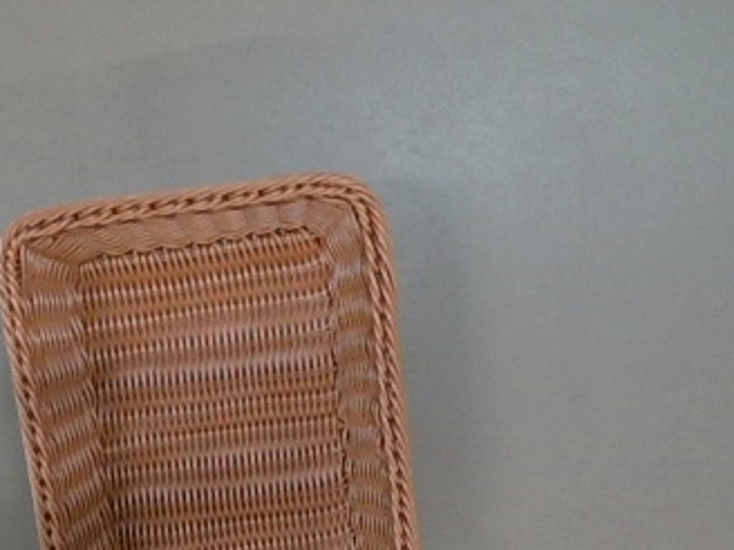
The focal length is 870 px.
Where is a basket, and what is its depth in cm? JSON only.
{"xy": [202, 340], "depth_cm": 60.1}
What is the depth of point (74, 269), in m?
0.589
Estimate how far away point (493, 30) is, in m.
0.564
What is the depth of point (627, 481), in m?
0.612
